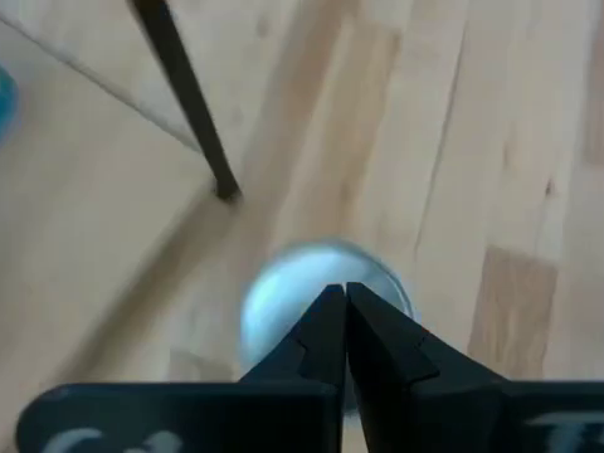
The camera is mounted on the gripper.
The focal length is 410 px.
Which is closer: the spot at (576, 76), the spot at (468, 279)? Answer in a sentence.
Answer:
Of the spot at (576, 76) and the spot at (468, 279), the lower depth value goes to the spot at (468, 279).
Measure how much further back the spot at (154, 71) is relative to the spot at (189, 267). (Unit: cm) Answer in a sentence.
Answer:
The spot at (154, 71) is farther from the camera than the spot at (189, 267) by 4.2 cm.
which is nearer, the spot at (108, 273) or the spot at (183, 86)
Answer in a sentence.
Answer:
Of the two, the spot at (108, 273) and the spot at (183, 86), the one nearest the camera is the spot at (183, 86).
depth from camera for the spot at (593, 223)
(Unit: cm) Answer in a sentence.
Answer:
The camera depth at the spot at (593, 223) is 27.1 cm.
What's the as-the-crow-flies distance from the spot at (108, 273) to the spot at (189, 267) in cm? Answer in a sentence.
Answer:
distance from the spot at (108, 273) to the spot at (189, 267) is roughly 5.6 cm
